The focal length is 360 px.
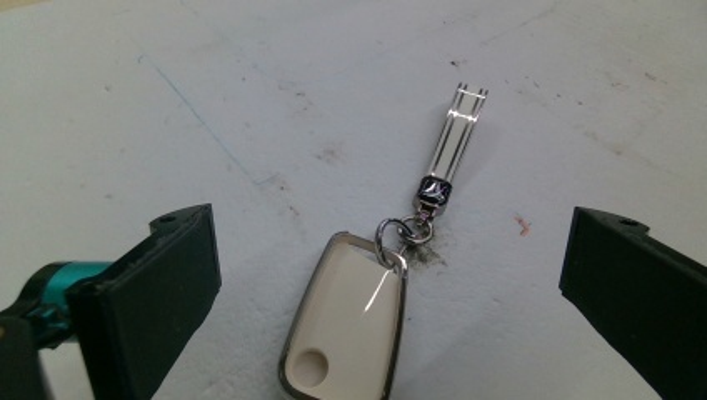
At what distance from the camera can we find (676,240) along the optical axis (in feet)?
0.587

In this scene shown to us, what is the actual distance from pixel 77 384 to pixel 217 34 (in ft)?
0.784

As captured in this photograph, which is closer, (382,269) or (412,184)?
(382,269)

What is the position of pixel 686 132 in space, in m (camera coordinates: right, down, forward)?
(0.213, -0.042, 0.228)

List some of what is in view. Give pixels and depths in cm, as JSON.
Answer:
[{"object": "white key fob", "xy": [347, 320], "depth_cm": 13.4}, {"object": "silver strap clip", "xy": [454, 139], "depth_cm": 19.5}]

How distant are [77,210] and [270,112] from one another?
112 millimetres

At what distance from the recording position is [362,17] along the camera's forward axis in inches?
11.52

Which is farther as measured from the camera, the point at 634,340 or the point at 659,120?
the point at 659,120

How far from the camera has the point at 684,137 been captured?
22.5 cm

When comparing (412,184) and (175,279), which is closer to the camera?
(175,279)

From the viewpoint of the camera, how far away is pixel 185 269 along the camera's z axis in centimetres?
7.8

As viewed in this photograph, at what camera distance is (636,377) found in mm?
140

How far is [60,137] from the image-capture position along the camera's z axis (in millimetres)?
199

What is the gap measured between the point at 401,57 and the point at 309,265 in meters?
0.175

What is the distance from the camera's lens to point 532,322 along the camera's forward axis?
0.151 metres

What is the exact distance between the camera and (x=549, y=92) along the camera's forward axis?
0.808ft

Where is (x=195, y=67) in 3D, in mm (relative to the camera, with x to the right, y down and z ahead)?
(-105, -89, 243)

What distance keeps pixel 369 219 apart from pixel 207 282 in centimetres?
10.0
